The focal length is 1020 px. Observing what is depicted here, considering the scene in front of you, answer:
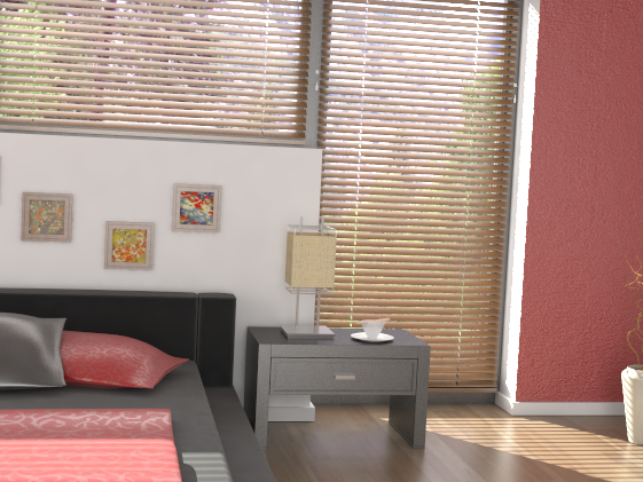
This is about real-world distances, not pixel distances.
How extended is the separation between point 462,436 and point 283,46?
193cm

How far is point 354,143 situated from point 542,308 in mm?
1175

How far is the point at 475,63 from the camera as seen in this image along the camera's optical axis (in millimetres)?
4791

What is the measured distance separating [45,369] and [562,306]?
96.6 inches

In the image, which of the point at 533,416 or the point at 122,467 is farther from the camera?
the point at 533,416

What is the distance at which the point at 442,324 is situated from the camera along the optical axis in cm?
489

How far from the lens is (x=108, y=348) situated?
3.67 metres

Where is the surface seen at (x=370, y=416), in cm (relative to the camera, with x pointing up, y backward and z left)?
(-80, -464, -22)

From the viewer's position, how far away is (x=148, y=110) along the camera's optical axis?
4539 mm

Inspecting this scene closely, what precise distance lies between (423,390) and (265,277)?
0.85 m

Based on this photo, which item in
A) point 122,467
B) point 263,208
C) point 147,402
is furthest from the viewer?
point 263,208

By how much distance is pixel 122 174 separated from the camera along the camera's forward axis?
168 inches

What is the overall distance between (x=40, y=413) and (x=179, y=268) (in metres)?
1.37

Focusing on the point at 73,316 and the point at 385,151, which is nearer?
the point at 73,316

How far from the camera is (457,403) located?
16.3 ft

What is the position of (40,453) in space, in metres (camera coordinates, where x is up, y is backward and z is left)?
(-0.55, -2.64, 0.73)

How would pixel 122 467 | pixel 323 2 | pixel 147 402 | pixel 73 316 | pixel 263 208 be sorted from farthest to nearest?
pixel 323 2
pixel 263 208
pixel 73 316
pixel 147 402
pixel 122 467

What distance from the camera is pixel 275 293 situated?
443 cm

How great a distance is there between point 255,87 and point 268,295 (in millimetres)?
956

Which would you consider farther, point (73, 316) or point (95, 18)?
point (95, 18)

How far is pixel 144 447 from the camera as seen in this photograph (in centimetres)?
274

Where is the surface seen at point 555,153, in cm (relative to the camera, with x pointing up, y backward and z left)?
(41, -472, -109)

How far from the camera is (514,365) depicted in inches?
190
